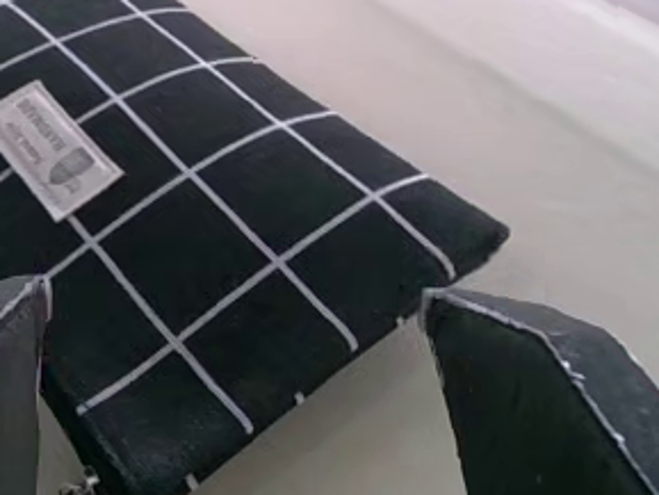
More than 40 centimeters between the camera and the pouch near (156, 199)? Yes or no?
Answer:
no
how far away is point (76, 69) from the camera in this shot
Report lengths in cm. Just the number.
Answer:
25.9
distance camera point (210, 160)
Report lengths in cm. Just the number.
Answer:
23.7
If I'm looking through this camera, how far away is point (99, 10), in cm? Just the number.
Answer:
28.4
